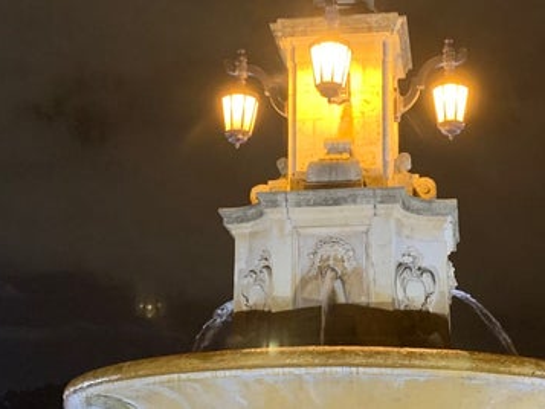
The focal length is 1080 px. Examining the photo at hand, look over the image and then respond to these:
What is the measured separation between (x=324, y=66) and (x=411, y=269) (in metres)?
1.98

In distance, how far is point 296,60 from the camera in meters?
10.7

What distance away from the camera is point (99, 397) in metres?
7.91

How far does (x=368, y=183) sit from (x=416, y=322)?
4.54ft

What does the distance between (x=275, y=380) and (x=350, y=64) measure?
13.5ft

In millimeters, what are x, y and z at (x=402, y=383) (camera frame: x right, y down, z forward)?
(852, 1177, 7034)

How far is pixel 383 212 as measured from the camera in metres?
9.43

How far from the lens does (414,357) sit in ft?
22.1

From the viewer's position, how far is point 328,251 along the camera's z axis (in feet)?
31.4

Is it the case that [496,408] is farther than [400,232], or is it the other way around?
[400,232]

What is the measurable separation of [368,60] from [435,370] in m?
4.48

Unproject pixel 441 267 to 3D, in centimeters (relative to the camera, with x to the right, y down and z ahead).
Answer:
(155, 58, 978)

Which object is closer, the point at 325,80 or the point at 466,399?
the point at 466,399

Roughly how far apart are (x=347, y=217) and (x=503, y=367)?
9.65ft

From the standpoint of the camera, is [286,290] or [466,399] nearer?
[466,399]

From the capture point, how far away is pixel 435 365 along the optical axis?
6801 mm

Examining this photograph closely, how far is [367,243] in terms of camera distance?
9.49 m

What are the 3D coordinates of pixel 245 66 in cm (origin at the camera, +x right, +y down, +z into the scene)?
(-27, -138, 1077)

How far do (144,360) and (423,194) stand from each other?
398 cm

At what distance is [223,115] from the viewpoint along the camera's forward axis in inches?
423

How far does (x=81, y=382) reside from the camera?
7.68 m
